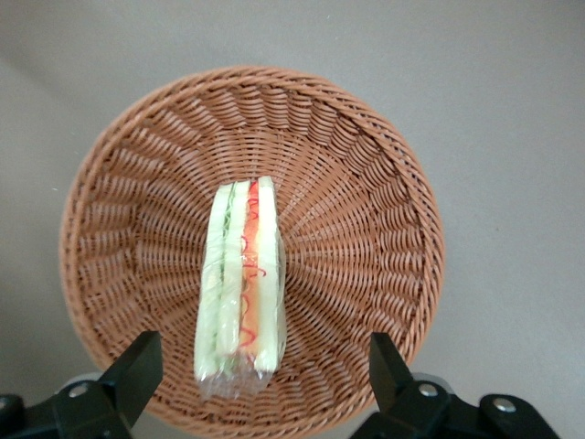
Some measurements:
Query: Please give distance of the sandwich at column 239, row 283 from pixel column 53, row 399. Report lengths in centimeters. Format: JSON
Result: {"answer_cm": 12.7}
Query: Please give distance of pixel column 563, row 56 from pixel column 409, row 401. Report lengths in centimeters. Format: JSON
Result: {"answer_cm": 35.3}
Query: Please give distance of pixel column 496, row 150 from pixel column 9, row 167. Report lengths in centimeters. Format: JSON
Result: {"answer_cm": 43.5}
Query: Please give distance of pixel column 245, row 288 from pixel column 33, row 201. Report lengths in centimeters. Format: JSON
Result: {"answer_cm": 23.2}
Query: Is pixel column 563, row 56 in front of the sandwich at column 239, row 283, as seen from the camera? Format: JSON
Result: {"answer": false}
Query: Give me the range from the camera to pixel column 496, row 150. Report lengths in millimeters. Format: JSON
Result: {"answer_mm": 318}
